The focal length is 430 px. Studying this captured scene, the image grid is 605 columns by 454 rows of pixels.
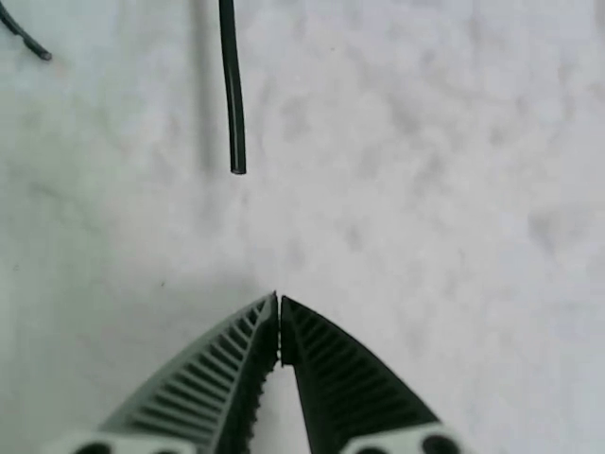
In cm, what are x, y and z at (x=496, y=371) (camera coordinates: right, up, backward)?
(6.3, -4.6, -13.4)

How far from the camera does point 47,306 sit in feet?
0.47

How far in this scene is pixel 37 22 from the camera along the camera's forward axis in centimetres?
15.1

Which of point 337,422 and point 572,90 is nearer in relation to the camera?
point 337,422

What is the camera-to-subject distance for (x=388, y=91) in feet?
0.47

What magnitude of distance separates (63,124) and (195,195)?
0.05 metres

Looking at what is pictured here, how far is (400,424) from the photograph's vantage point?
0.268 ft

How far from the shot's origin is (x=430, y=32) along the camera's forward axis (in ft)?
0.47

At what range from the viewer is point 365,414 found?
0.278 feet

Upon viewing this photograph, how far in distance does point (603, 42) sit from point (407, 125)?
2.81 inches

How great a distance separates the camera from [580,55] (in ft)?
0.47

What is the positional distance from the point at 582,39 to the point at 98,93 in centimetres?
16.4

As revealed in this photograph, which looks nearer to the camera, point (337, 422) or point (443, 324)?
point (337, 422)

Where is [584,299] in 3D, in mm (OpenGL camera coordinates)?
(91, -24, -135)

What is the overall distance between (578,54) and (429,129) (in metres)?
0.06

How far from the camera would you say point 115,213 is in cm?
14.4

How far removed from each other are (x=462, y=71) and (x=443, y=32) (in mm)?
15

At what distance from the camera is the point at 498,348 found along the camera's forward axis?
13.4 centimetres

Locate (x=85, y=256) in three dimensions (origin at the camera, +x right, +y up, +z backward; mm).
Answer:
(-70, -11, -143)
